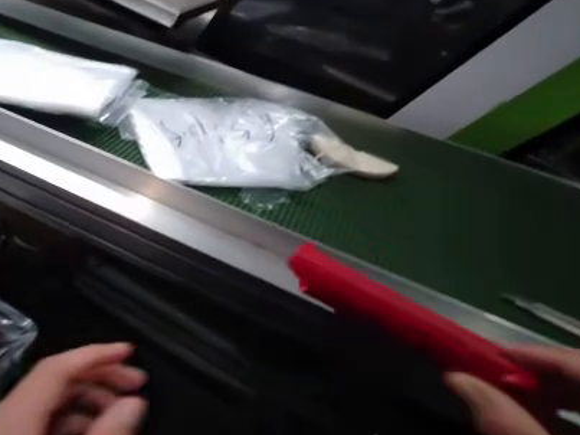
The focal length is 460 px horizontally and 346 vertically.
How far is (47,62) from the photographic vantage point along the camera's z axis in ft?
1.53

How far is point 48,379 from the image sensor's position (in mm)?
216

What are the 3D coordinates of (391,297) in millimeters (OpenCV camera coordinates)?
(44, 50, 275)

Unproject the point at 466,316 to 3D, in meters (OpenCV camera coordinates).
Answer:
(0.113, 0.088, 0.420)

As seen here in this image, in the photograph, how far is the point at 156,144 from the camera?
467mm

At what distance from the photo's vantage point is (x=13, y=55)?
0.45 m

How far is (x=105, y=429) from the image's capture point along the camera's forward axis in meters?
0.22

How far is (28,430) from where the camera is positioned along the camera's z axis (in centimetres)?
20.1

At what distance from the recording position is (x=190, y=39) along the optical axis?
0.66m

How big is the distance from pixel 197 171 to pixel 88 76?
0.21 metres

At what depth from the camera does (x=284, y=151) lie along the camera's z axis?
53.0 centimetres

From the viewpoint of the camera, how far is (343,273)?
0.884 ft

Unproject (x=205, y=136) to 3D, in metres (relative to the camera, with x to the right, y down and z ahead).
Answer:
(-0.088, -0.118, 0.507)
